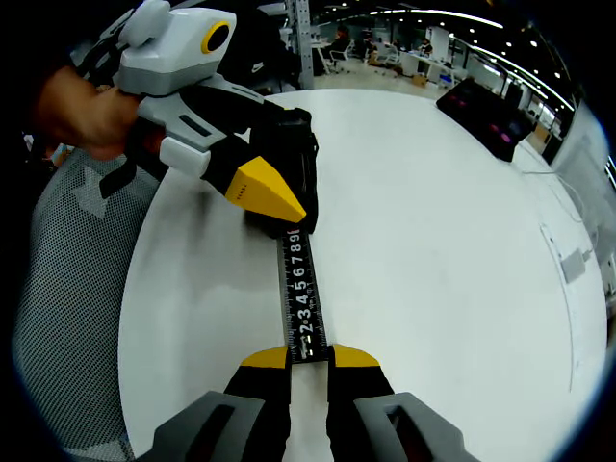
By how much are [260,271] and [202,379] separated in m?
0.10

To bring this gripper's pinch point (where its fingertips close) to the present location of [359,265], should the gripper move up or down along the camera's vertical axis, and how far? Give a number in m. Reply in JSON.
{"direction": "up", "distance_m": 0.046}

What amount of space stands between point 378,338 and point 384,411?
85mm

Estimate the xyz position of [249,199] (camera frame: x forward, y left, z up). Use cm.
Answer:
(12.6, 3.9, 2.9)

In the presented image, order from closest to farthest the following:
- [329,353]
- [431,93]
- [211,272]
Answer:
[329,353] < [211,272] < [431,93]

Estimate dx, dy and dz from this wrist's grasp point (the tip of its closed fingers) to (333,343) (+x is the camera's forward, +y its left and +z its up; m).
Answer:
(0.000, -0.012, -0.005)

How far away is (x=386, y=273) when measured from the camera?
146mm

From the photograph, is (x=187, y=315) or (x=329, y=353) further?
(x=187, y=315)

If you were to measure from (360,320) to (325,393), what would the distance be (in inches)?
2.22

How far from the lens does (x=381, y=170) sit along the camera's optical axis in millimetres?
209

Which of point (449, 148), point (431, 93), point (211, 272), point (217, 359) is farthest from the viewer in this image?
point (431, 93)

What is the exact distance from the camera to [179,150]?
0.09m

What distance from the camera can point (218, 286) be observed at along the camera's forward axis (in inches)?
6.06

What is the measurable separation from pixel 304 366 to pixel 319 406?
32 mm

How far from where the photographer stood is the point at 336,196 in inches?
7.60

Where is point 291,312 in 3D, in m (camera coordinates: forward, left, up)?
(0.117, 0.011, -0.040)

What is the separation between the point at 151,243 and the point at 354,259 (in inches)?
8.67

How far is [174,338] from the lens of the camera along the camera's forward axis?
5.14 inches

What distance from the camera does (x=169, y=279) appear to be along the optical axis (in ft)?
0.52

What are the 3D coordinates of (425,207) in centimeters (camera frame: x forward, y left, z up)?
(17.7, -11.5, 3.7)

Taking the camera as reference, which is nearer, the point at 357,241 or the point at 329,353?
the point at 329,353

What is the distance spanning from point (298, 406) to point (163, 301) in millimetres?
146

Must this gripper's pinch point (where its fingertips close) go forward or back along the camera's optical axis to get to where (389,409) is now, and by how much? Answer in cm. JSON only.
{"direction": "back", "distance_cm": 8.2}

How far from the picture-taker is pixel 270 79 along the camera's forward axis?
2.487 feet

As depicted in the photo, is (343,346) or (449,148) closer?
(343,346)

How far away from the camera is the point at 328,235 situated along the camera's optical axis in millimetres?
171

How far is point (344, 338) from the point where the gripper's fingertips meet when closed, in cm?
1.9
